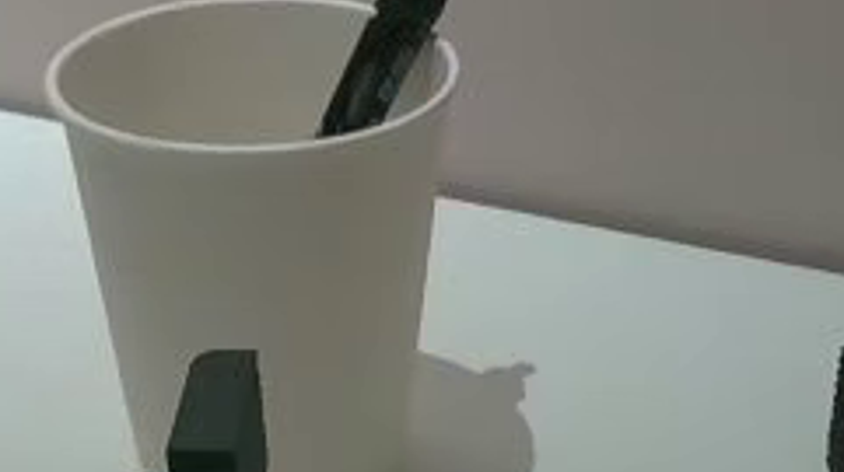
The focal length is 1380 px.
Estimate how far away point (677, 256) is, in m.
0.452
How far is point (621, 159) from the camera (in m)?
0.463
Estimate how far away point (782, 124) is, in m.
0.438
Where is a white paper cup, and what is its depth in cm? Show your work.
Pixel: (264, 236)
Opposite edges: (106, 311), (429, 230)
Size in pixels = sqrt((429 - 106)^2 + (311 - 230)^2) = 333 px
Real size: about 7.1 cm
Distance = focal length * real size / size in pixels = 1380 * 7.1 / 333 = 29.4 cm
